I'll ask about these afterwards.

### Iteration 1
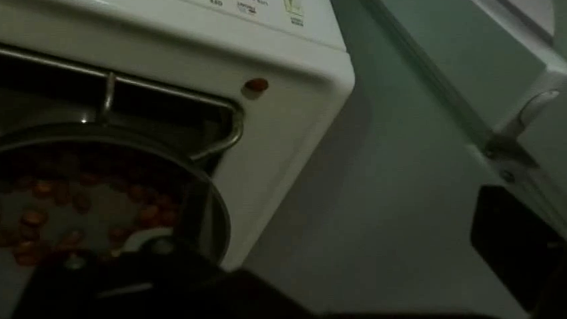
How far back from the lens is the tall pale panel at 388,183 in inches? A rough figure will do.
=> 15

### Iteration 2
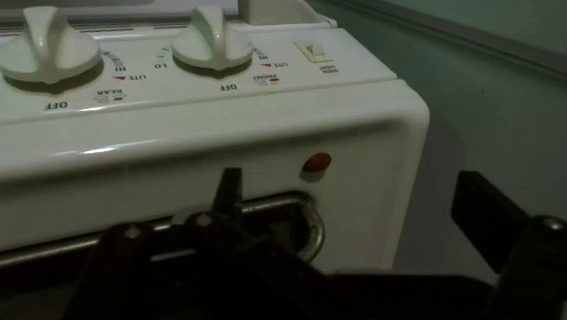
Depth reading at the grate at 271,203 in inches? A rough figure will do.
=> 9
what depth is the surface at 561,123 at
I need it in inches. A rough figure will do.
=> 8
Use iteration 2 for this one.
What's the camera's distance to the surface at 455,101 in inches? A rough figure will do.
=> 11
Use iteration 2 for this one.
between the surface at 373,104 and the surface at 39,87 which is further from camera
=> surface at 373,104
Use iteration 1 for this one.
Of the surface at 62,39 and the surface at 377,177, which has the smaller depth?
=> surface at 62,39
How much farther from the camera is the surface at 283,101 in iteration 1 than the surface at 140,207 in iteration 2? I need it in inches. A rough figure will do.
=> 7
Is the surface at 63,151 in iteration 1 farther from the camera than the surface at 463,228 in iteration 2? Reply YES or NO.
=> YES
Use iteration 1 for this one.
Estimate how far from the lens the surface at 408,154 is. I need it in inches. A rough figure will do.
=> 15
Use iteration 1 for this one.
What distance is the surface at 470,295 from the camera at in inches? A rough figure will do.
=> 12
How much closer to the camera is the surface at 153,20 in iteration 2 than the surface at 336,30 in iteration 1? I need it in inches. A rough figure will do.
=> 5
